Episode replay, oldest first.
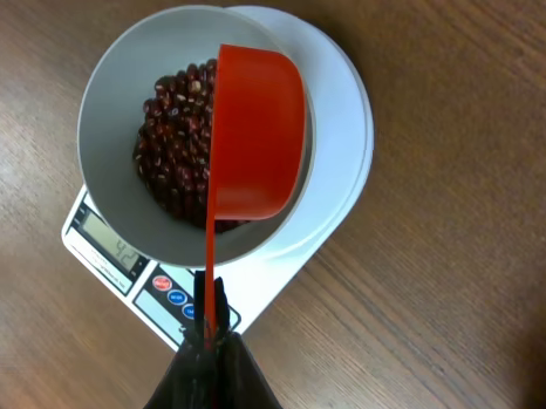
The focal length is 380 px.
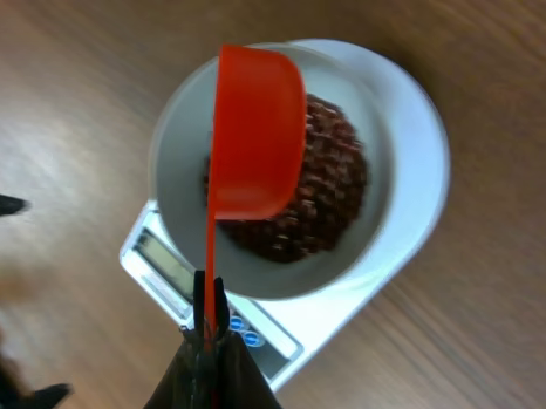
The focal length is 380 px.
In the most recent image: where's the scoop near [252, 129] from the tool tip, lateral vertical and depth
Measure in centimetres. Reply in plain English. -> To get to the scoop near [252, 129]: 0.8 cm right, 5.2 cm up and 1.4 cm forward.
